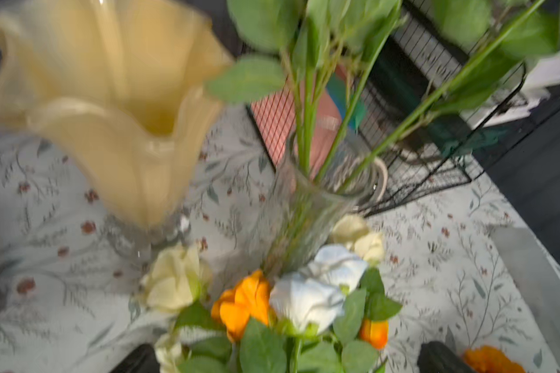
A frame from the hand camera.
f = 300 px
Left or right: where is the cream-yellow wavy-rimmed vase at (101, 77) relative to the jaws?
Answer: The cream-yellow wavy-rimmed vase at (101, 77)? left.
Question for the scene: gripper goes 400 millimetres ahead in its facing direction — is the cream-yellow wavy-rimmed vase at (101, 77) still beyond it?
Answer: no
